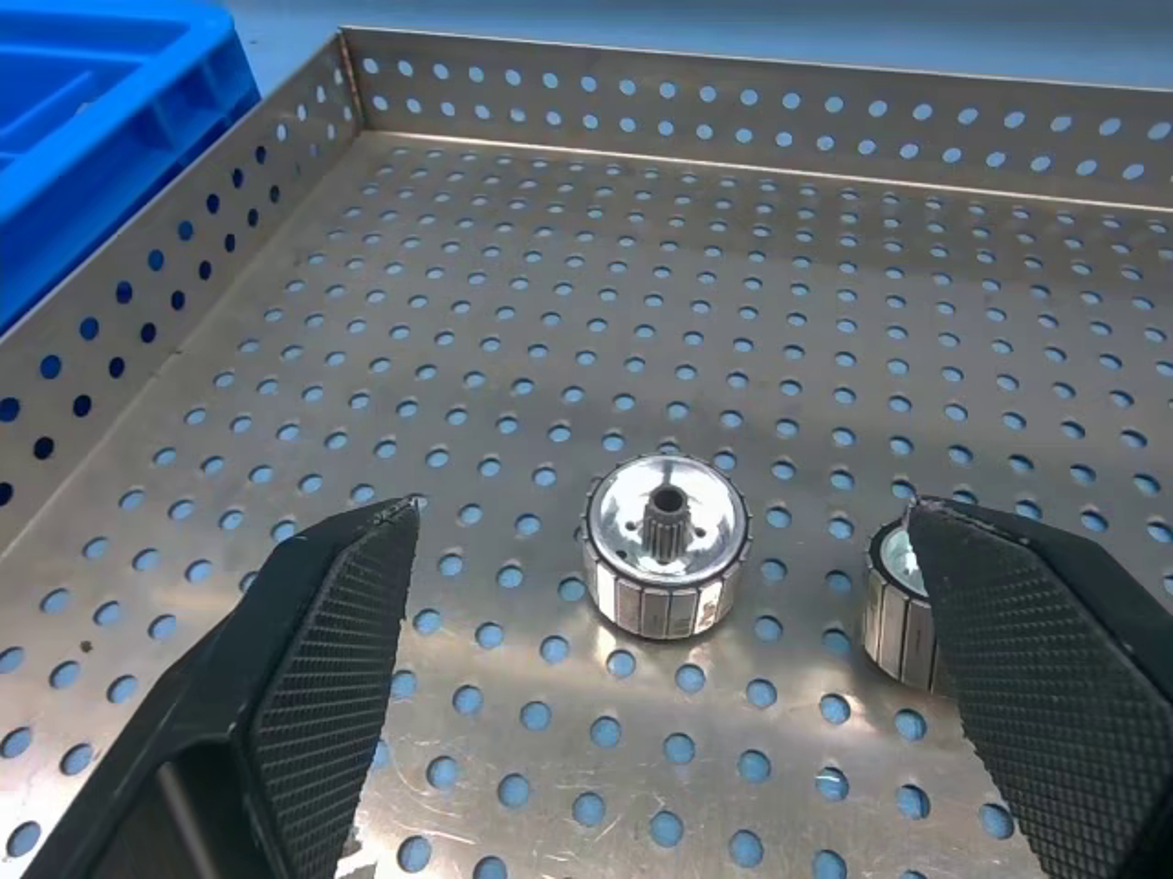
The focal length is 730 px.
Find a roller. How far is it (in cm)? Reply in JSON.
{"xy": [664, 546], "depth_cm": 17.4}
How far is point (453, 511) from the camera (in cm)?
21.4
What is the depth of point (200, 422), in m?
0.241
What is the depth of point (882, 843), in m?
0.155
